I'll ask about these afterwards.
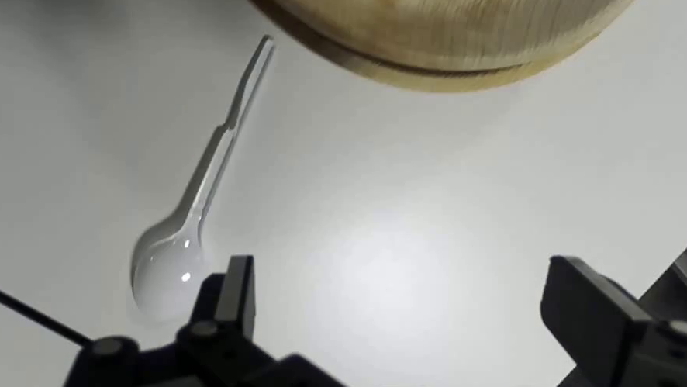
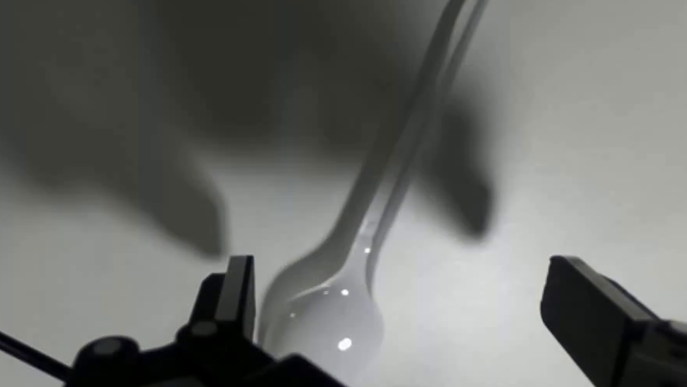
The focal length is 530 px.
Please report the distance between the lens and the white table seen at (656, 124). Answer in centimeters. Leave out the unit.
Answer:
18.6
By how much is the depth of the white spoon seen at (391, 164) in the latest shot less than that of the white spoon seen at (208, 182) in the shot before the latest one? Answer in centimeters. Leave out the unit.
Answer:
10.5
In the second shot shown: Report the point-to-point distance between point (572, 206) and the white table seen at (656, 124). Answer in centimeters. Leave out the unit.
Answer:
3.7
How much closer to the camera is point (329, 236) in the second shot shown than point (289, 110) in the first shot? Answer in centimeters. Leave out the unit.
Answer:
10.1
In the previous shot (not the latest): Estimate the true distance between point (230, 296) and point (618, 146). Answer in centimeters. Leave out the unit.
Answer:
29.2
